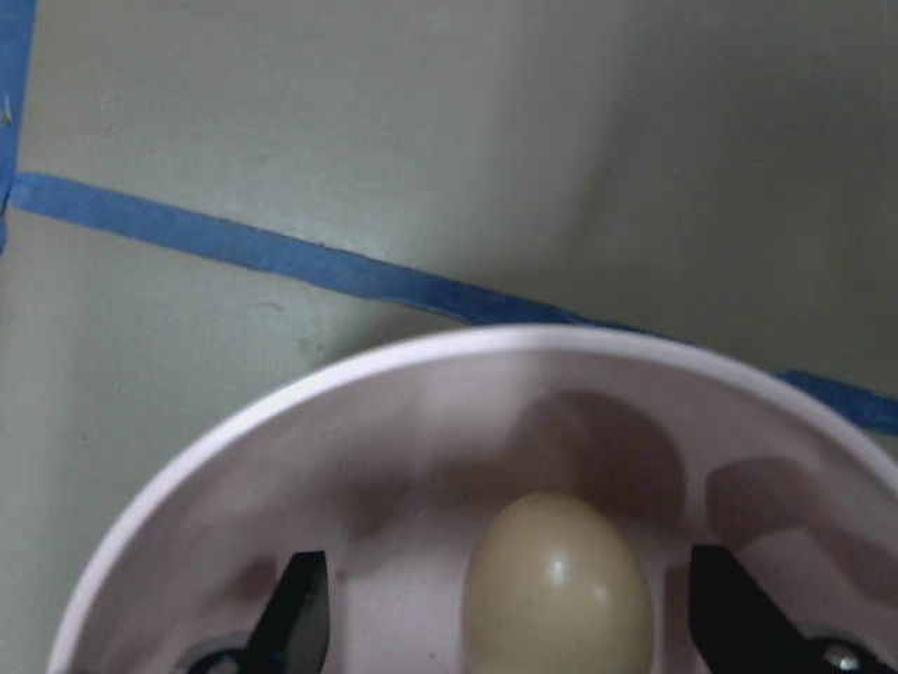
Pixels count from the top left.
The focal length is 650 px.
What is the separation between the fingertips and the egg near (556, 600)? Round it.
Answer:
About 3 centimeters from the egg near (556, 600).
